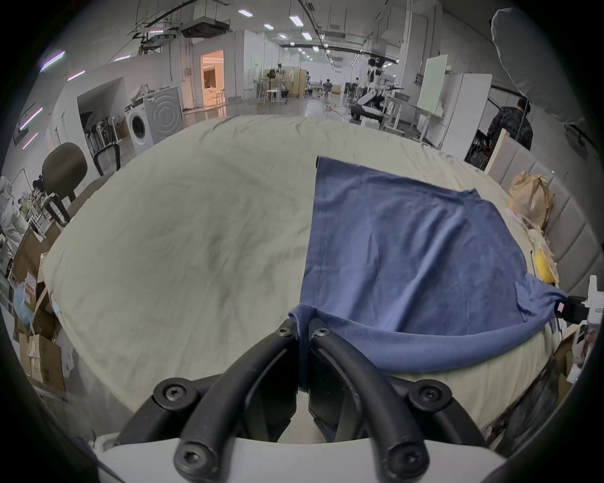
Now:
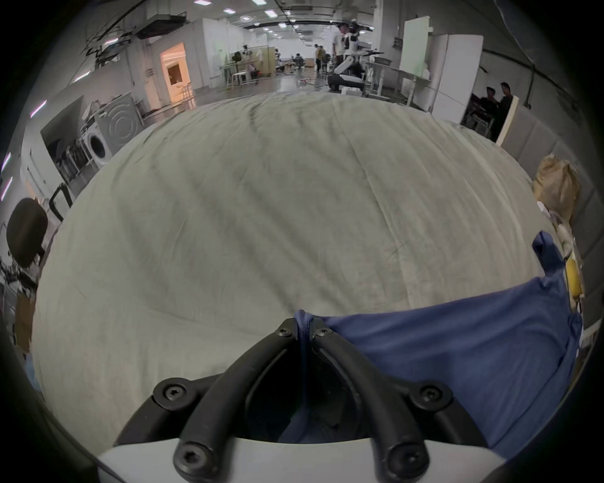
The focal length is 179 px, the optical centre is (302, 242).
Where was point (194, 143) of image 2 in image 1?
[264, 137]
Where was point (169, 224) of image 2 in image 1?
[265, 166]
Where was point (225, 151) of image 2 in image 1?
[289, 145]
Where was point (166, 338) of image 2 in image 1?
[269, 196]
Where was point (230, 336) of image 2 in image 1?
[304, 196]
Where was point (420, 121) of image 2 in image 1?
[411, 148]
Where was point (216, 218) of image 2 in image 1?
[293, 167]
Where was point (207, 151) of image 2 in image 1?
[277, 143]
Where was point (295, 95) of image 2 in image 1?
[326, 121]
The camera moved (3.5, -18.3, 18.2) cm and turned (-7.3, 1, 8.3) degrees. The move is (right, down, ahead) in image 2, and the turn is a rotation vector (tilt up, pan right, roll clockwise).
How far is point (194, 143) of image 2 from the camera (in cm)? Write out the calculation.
Match in image 1: (264, 137)
Lens distortion: too large to triangulate
Estimated depth ≈ 28.7 cm
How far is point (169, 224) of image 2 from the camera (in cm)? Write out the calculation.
Match in image 1: (265, 166)
Lens distortion: too large to triangulate
Estimated depth ≈ 16.7 cm
